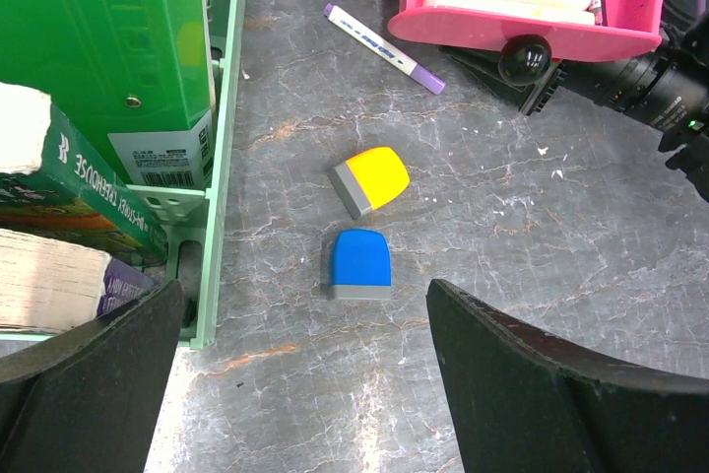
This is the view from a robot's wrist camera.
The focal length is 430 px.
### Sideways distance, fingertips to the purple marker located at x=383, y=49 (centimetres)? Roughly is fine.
Probably 7 centimetres right.

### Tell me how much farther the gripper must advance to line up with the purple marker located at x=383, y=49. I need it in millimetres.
274 millimetres in the pointing direction.

